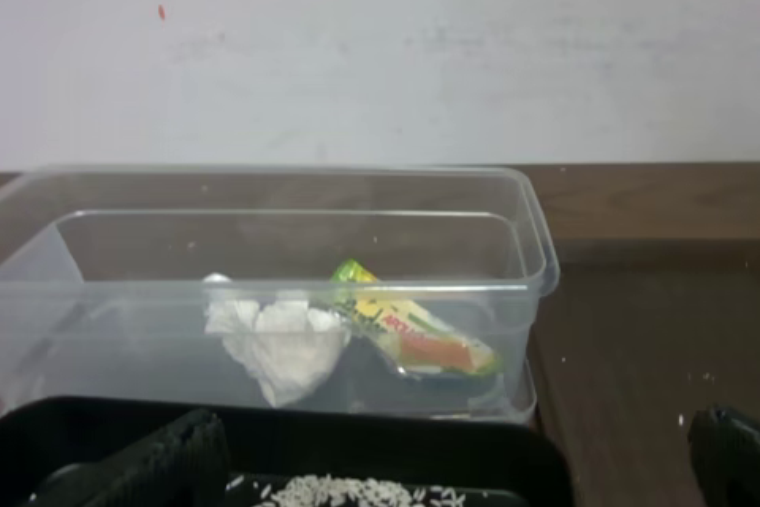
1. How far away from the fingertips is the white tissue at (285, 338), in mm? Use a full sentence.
From the fingertips, the distance to the white tissue at (285, 338) comes to 183 mm.
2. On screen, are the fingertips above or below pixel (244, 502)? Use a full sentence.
The fingertips appear above pixel (244, 502) in the shot.
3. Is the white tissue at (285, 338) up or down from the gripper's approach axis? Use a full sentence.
In the tool frame, pointing straight at the white tissue at (285, 338) requires the gripper to move down.
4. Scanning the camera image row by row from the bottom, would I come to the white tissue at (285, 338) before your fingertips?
No.
